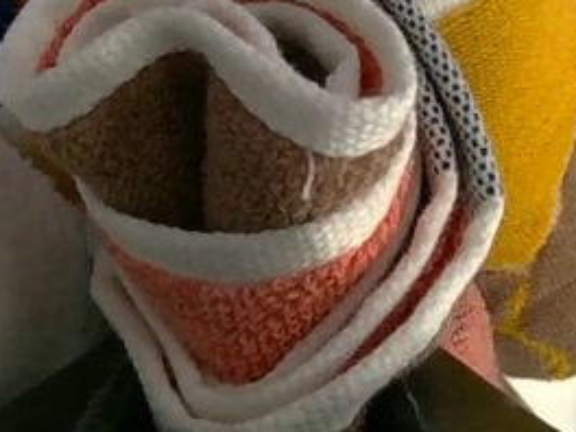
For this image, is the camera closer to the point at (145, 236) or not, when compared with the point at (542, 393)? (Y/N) Y.
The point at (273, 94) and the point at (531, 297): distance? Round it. About 13 cm.
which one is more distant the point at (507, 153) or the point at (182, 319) The point at (507, 153).
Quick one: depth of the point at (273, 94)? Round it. About 9 cm.
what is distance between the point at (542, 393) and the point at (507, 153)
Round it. About 61 cm.
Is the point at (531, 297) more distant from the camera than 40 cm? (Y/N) N.
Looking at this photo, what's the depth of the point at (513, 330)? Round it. About 20 cm.
